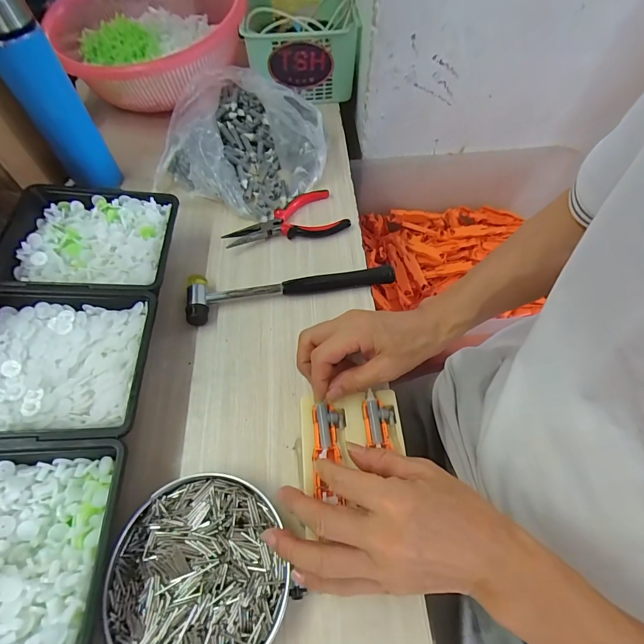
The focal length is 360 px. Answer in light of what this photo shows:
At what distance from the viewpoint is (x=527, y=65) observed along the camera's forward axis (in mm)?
556

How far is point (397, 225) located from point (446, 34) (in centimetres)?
31.8

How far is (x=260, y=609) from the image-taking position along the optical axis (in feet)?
0.862

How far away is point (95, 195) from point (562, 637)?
1.873ft

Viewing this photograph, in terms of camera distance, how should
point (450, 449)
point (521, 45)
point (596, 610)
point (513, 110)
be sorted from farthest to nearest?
point (513, 110) → point (521, 45) → point (450, 449) → point (596, 610)

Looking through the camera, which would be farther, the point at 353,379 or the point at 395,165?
the point at 395,165

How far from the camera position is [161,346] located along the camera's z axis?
1.277ft

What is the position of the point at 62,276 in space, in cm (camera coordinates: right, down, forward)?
(-27.6, -4.8, 38.7)

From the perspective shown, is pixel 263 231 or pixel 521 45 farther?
pixel 521 45

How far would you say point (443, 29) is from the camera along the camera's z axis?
507mm

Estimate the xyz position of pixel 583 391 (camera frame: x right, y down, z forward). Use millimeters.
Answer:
(210, 55, 293)

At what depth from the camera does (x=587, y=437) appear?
0.292m

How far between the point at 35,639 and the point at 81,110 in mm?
527

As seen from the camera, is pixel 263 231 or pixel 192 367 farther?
pixel 263 231

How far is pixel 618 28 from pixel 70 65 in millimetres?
796

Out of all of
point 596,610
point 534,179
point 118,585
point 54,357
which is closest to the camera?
point 596,610

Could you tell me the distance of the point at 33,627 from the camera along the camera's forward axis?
235mm

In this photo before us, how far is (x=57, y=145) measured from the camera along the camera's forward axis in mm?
470

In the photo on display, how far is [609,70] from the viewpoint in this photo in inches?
22.05

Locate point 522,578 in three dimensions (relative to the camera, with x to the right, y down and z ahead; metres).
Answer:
(0.124, 0.158, 0.225)

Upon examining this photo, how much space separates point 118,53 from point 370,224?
1.734 feet

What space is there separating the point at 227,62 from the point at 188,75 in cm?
7.3

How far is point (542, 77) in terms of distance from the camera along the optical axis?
1.877 feet
